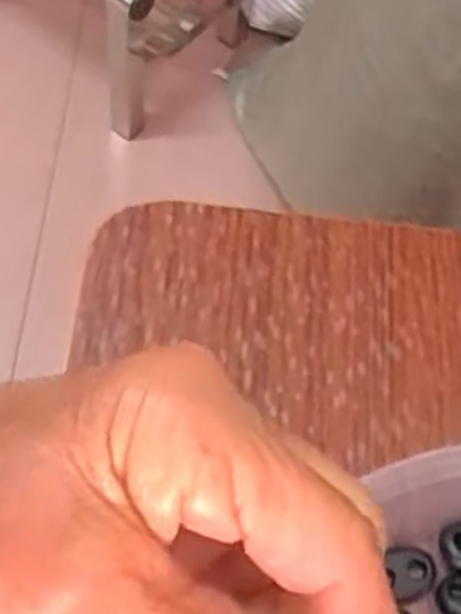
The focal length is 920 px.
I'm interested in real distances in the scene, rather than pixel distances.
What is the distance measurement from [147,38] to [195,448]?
0.84 m

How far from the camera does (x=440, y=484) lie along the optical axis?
0.840 ft

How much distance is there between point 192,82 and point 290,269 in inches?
28.61

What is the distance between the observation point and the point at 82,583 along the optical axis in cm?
16.5

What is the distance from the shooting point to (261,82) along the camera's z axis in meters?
0.96

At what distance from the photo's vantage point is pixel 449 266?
319mm

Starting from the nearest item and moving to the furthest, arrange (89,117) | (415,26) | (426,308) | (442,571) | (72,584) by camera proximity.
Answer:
(72,584) → (442,571) → (426,308) → (415,26) → (89,117)

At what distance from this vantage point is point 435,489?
25.8 cm

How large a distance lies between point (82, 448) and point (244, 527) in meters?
0.03

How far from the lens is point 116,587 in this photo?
0.17m

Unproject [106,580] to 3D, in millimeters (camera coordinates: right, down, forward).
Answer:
(-21, 47, 166)

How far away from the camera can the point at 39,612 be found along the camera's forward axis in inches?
6.51

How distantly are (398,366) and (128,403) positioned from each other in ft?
0.52

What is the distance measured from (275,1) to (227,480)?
0.86 m

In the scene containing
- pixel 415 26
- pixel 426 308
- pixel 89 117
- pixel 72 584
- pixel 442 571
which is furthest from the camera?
pixel 89 117

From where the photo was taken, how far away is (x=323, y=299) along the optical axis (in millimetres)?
313

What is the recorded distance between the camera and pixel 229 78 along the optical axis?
100.2cm

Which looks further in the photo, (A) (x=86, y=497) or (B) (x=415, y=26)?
(B) (x=415, y=26)

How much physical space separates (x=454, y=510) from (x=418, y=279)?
0.280 feet

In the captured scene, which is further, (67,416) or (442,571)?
(442,571)

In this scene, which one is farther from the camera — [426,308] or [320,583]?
[426,308]

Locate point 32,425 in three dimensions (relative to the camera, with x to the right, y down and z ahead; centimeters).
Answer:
(-3.6, 2.1, 17.0)

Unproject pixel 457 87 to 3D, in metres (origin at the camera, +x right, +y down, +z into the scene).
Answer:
(0.142, -0.137, 0.557)
